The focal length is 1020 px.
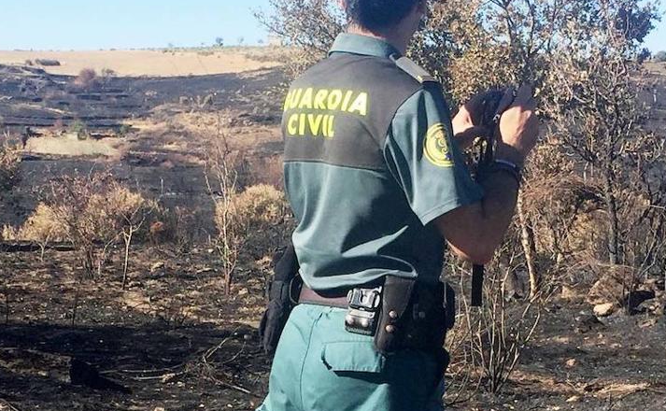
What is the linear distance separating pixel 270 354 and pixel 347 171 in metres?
0.58

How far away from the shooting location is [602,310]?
8740 millimetres

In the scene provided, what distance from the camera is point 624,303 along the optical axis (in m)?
8.78

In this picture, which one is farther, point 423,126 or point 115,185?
point 115,185

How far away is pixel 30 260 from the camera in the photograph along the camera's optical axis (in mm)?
10756

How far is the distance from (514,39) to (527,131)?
14.0 metres

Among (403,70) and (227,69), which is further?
(227,69)

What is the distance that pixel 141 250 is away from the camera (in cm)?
1222

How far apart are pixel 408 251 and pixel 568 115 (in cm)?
820

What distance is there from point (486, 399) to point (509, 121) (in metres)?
4.15

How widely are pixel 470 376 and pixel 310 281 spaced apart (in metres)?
4.36

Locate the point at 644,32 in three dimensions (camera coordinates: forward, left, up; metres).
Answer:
(17.08, -5.09, 2.83)

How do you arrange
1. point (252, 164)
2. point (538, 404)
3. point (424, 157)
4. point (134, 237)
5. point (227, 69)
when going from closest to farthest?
point (424, 157) → point (538, 404) → point (134, 237) → point (252, 164) → point (227, 69)

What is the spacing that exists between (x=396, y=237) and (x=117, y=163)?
2507 cm

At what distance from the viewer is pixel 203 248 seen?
12644mm

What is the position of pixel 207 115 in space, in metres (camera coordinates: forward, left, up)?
(36.11, 4.44, 3.19)

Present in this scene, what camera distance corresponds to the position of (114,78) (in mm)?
57734

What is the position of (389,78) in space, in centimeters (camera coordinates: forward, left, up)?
(203, -11, 25)

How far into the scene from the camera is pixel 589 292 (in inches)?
361

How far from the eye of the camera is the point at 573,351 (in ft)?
24.5

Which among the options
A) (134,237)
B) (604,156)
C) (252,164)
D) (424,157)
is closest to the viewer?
(424,157)

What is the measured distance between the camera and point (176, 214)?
15.2 m

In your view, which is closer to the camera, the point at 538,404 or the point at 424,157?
the point at 424,157
